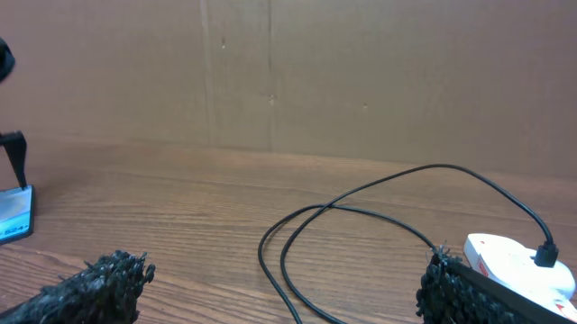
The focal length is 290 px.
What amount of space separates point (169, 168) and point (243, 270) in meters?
0.326

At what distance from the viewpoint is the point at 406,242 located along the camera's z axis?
38.8 centimetres

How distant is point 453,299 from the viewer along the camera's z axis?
0.263 feet

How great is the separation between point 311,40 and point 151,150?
42.9 centimetres

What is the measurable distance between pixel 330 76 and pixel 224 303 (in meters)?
0.449

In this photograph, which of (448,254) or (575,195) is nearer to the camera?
(448,254)

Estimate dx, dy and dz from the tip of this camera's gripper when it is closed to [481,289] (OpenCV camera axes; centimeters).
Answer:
(4.7, -0.4, -2.5)

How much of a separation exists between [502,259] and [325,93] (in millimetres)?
410

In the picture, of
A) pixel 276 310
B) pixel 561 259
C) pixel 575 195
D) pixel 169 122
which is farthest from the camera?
pixel 169 122

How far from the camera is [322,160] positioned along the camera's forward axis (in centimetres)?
61.9

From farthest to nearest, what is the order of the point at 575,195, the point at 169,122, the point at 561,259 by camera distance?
the point at 169,122 > the point at 575,195 > the point at 561,259

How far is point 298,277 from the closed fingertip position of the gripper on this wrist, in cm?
25.9

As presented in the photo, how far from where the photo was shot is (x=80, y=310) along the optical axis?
0.220ft

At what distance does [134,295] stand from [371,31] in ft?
1.850

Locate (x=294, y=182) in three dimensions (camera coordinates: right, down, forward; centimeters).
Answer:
(1.6, 4.0, 53.7)

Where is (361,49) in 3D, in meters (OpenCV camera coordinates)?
(0.144, -0.209, 0.550)

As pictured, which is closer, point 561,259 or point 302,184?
point 561,259

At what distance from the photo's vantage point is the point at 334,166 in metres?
0.592

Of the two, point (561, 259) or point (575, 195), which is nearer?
point (561, 259)

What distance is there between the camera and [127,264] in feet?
0.281

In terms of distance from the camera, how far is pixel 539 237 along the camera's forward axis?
39.5 centimetres

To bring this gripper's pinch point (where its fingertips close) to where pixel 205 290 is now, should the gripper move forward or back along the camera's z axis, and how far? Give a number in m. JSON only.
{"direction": "forward", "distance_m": 0.223}

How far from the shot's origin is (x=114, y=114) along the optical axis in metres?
0.724

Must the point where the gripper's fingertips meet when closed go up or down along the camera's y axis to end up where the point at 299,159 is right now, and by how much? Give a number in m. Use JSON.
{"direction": "up", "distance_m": 0.037}

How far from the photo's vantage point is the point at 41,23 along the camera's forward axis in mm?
669

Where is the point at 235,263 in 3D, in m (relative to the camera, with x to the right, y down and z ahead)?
(-0.060, 0.125, 0.354)

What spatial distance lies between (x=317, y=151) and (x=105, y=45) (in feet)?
1.757
